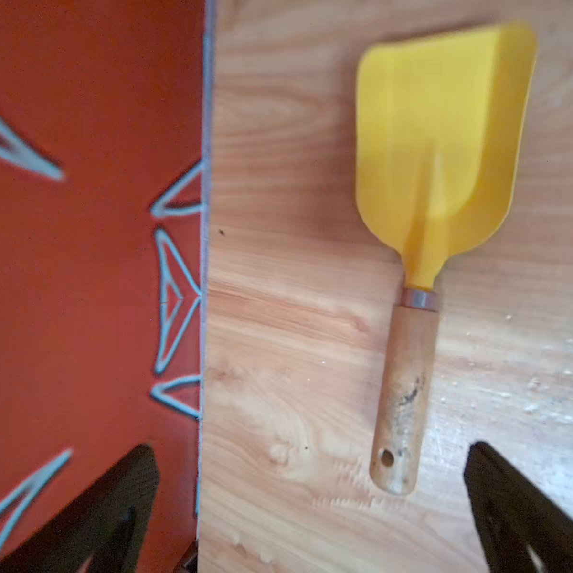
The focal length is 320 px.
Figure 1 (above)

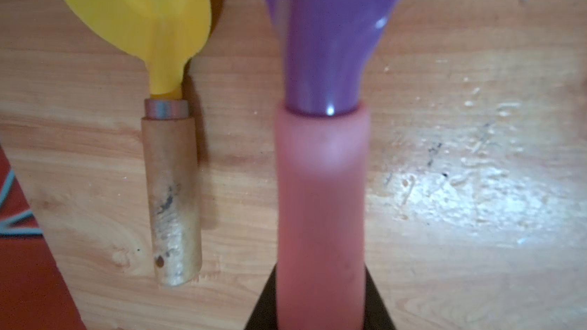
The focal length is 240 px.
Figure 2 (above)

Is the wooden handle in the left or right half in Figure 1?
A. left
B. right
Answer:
B
